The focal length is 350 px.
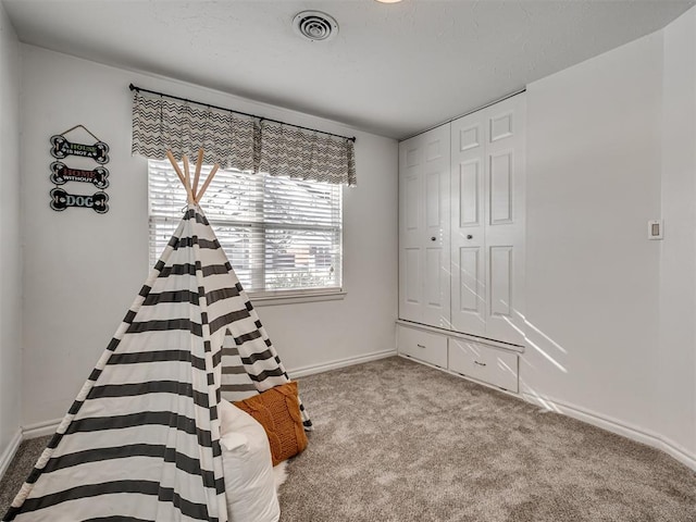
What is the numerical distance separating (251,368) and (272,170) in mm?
1694

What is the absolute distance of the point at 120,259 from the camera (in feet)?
8.04

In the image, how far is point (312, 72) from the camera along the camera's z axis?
8.18 ft

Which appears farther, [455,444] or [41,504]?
[455,444]

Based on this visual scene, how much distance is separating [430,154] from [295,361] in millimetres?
2414

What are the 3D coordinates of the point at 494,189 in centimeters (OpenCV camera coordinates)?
(123, -60, 299)

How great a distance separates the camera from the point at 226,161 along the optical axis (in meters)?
2.80

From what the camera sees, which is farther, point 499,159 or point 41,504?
point 499,159

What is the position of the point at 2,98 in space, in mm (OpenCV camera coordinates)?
(-1791, -843, 1838)

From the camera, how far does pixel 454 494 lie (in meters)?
1.67

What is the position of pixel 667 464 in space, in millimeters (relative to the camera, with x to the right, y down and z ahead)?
(1689, 1079, 1875)

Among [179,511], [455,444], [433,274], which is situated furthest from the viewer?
[433,274]

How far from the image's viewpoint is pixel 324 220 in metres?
3.45

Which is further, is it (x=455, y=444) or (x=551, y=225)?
(x=551, y=225)

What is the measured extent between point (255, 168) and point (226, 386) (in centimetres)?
172

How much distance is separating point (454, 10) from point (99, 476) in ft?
9.09

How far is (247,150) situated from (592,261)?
2.66 meters

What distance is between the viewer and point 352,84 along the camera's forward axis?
266 cm

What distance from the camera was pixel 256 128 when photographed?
2994 millimetres

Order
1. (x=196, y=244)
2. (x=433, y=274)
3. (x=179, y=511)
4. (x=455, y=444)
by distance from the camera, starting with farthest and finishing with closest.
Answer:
1. (x=433, y=274)
2. (x=455, y=444)
3. (x=196, y=244)
4. (x=179, y=511)

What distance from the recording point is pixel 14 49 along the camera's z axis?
6.78ft

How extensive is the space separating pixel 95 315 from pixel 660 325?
351 centimetres

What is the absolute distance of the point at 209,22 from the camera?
6.43 feet
